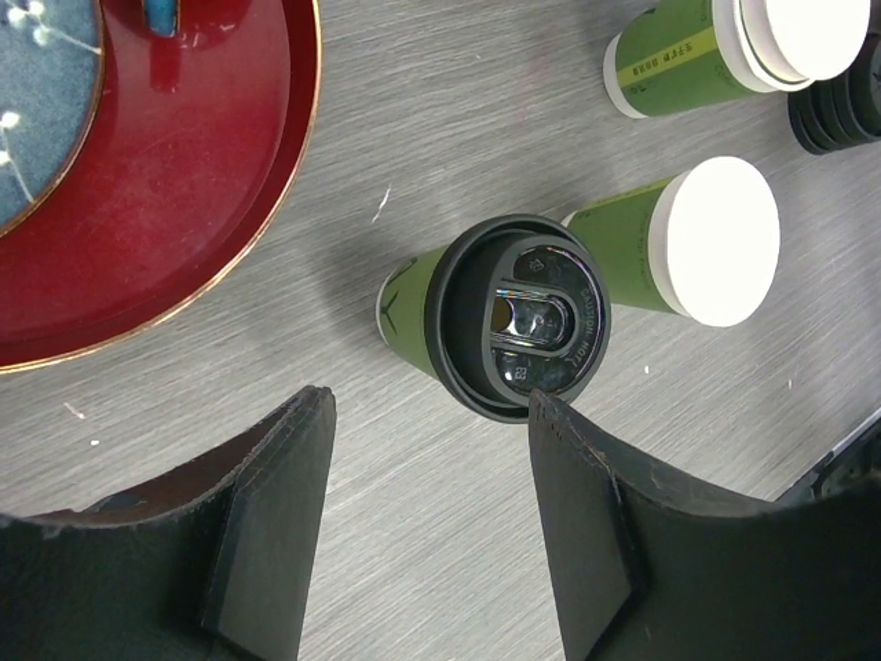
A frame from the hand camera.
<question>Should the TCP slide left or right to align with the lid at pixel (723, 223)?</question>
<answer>right</answer>
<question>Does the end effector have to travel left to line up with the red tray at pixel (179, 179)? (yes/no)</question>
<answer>Yes.</answer>
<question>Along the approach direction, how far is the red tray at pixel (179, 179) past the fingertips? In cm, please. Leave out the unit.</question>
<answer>14.4</answer>
